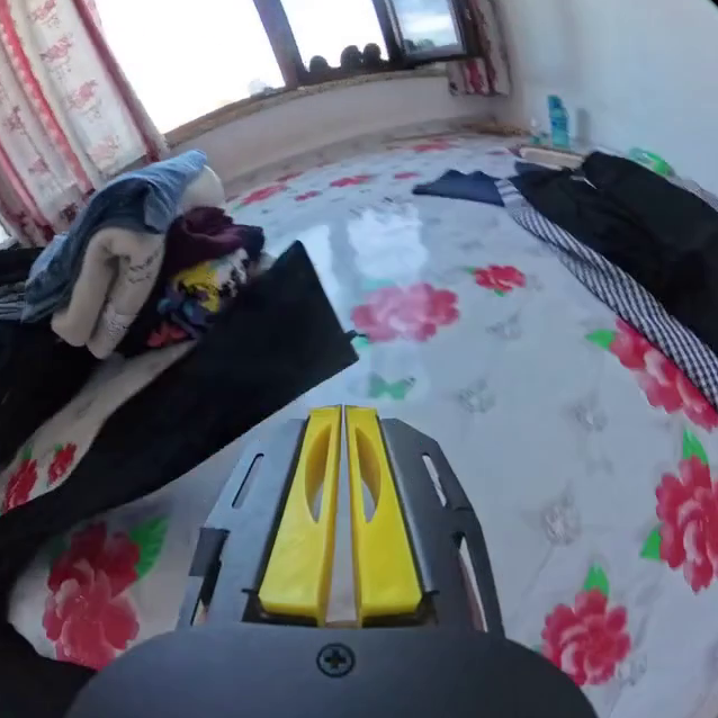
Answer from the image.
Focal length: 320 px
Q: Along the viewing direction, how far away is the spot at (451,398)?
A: The depth is 13.7 in.
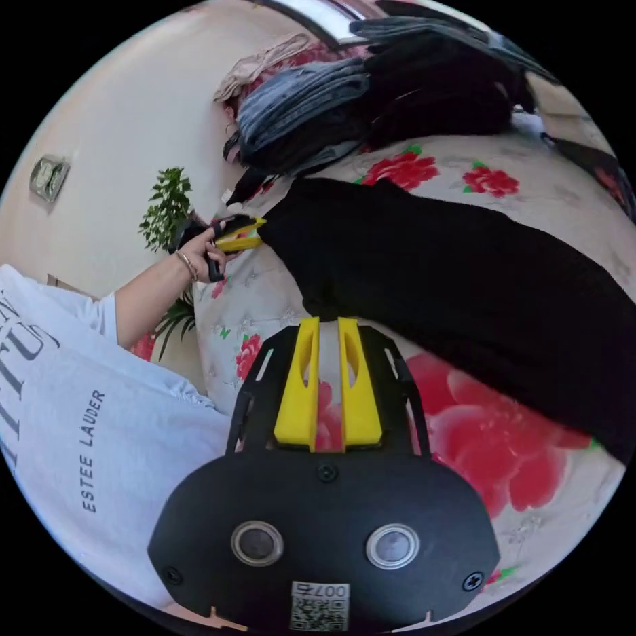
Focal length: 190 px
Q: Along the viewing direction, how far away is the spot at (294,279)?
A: The depth is 13.3 in.
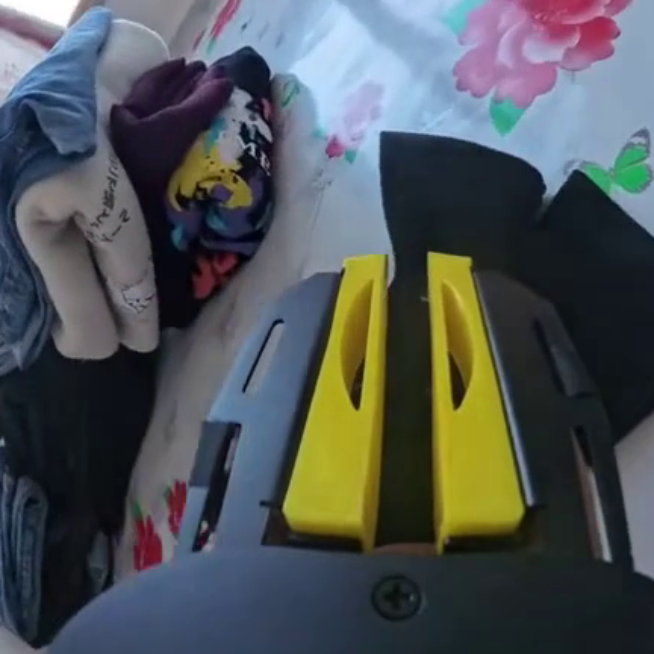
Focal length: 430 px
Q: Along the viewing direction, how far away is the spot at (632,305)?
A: The depth is 6.9 in.
